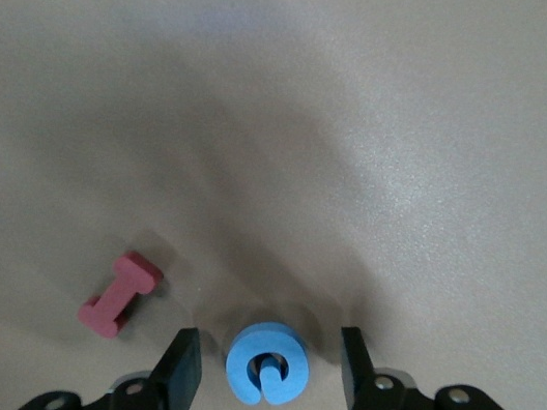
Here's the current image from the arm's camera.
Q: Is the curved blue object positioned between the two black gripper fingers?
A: Yes, the curved blue object is positioned between the two black gripper fingers.
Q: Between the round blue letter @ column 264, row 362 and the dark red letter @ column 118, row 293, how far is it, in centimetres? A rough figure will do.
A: 6 cm
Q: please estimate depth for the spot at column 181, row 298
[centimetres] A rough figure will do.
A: 15 cm
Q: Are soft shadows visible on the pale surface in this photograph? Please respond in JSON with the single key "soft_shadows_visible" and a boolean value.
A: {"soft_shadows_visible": true}
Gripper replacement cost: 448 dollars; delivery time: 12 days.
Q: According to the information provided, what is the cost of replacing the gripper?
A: The cost of replacing the gripper is 448 dollars.
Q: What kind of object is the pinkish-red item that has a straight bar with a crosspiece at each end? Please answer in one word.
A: Letter
